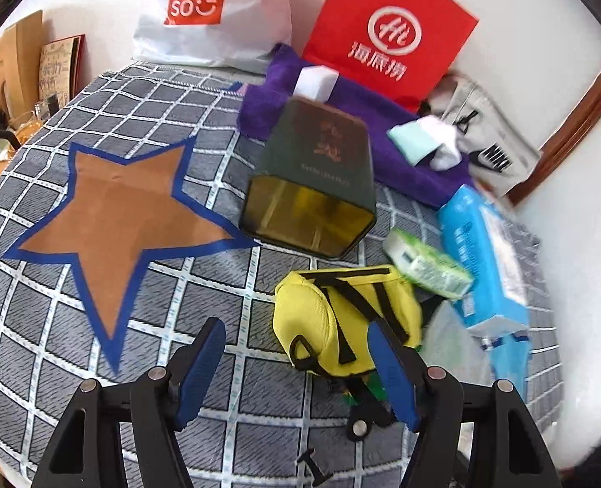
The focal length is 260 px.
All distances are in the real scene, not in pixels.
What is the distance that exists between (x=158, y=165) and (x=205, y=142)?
5.2cm

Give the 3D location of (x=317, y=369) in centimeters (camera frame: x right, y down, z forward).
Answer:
(0.9, 6.4, 12.0)

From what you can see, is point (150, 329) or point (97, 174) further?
point (97, 174)

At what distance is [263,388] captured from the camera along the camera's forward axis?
5.08 inches

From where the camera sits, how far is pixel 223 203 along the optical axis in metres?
0.19

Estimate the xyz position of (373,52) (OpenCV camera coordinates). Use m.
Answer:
(0.117, -0.310, 0.314)

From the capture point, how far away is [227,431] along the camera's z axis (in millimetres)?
109

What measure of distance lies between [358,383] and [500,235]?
235 millimetres

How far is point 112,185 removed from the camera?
0.518 ft

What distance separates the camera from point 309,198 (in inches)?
5.78

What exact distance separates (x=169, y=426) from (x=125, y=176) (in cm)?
18.8

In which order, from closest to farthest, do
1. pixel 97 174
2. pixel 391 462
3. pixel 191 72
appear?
1. pixel 391 462
2. pixel 97 174
3. pixel 191 72

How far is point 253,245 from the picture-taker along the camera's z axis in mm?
179

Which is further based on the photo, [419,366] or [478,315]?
[478,315]

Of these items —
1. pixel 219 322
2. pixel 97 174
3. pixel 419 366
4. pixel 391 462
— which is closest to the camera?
pixel 419 366

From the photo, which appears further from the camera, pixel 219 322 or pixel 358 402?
pixel 358 402

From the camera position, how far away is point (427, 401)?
61 mm

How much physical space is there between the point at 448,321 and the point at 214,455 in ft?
0.66

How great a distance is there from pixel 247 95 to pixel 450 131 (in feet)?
0.95

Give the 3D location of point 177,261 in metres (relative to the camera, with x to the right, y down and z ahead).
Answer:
(-0.079, 0.011, 0.151)

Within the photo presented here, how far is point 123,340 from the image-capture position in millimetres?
113

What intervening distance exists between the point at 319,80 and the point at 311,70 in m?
0.02

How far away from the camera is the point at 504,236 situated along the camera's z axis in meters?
0.23
